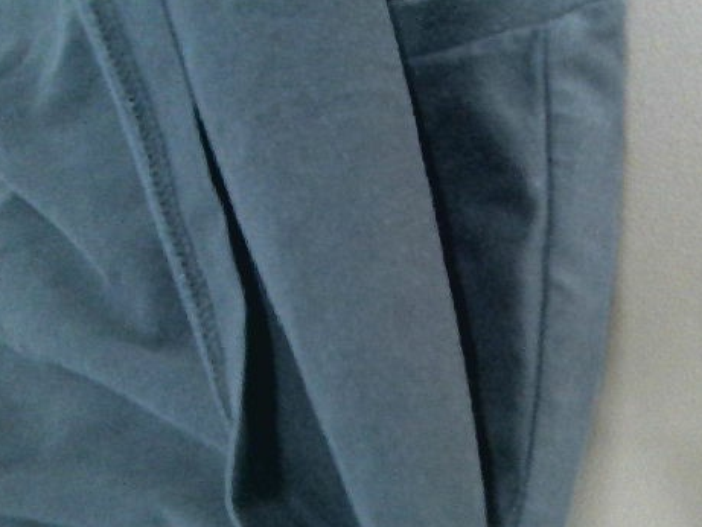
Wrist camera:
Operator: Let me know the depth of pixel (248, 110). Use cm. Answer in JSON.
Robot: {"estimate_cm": 15.8}
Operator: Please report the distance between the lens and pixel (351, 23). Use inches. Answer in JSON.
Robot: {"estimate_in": 6.3}
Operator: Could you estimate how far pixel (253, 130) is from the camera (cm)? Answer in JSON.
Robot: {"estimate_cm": 15.8}
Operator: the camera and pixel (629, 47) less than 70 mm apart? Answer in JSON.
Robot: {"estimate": false}
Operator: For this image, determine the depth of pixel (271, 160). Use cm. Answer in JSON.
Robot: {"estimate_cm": 15.6}
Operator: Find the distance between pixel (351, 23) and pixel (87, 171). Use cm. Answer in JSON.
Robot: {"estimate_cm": 10.6}
